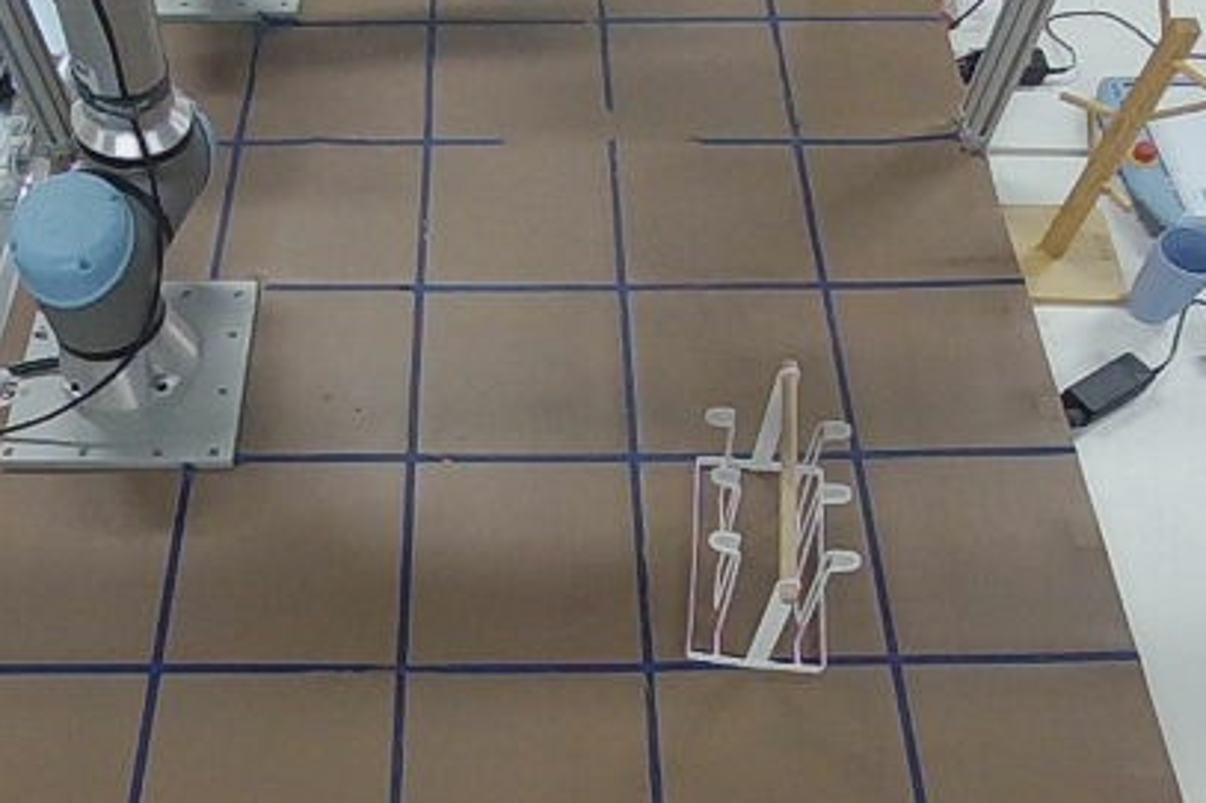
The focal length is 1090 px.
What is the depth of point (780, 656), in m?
1.062
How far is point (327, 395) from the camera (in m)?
1.224
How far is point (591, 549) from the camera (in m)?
1.124
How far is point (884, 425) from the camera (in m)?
1.198
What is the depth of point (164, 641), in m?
1.081
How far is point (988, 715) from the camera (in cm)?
103.1
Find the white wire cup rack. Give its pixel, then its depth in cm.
(760, 534), 112.4 cm
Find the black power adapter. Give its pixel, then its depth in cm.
(1127, 374), 130.3 cm
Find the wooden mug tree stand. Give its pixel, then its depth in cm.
(1077, 244), 139.9 cm
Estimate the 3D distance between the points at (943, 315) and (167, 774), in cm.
97.8
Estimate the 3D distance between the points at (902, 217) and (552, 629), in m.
0.706
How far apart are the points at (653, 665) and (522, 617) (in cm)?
13.6
